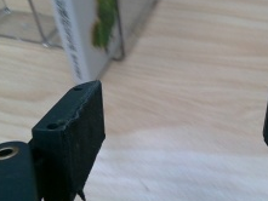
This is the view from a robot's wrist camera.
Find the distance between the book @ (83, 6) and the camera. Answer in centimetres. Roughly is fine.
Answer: about 17 centimetres
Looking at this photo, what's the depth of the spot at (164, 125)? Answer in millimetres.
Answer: about 187 millimetres
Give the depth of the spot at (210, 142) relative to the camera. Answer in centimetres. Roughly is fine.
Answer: about 17 centimetres
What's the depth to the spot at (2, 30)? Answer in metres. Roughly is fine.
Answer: about 0.28 metres
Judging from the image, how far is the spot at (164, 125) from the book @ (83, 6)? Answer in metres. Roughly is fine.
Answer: about 0.10 metres
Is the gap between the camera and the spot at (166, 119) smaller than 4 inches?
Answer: no
